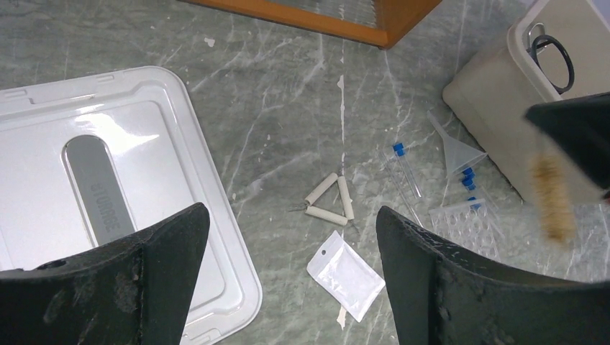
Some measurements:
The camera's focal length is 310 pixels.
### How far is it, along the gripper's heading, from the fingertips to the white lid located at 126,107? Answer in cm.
16.9 centimeters.

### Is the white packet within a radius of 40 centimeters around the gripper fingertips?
Yes.

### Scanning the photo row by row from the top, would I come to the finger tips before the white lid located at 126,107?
No.

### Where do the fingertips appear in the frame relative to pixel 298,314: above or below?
Above.

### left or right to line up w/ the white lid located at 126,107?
Left.

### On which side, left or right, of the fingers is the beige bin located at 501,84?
Right.

